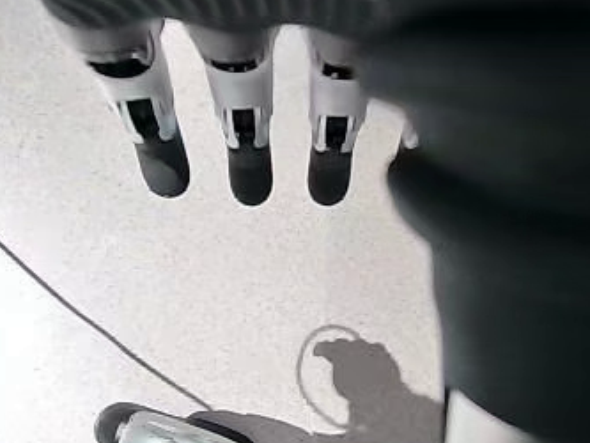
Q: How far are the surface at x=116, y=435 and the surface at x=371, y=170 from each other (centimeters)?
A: 49.0 cm
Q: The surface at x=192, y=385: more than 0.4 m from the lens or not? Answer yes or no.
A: yes
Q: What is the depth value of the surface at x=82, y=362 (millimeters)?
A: 572 mm
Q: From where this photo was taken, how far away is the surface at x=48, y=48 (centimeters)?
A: 69.4 cm
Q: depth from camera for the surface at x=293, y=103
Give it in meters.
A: 0.795 m
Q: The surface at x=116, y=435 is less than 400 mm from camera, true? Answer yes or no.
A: no
